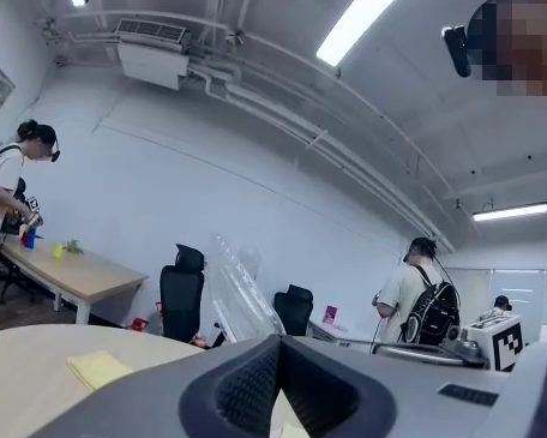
[request] Depth estimate for pixel column 341, row 243, please. Roughly is fine.
[reply] Roughly 2.4 meters.
[request] How far away does pixel column 301, row 193 sit from the point where this was shot? Roughly is fine.
[reply] About 2.3 meters from the camera.
[request] Kindly provide the distance between pixel column 280, row 102 and pixel column 433, row 229. Roughly is fine.
[reply] Around 3.2 meters, point to point.
[request] Pixel column 242, row 103 or pixel column 280, row 102: which one is farther away from the camera?
[reply] That's pixel column 280, row 102.
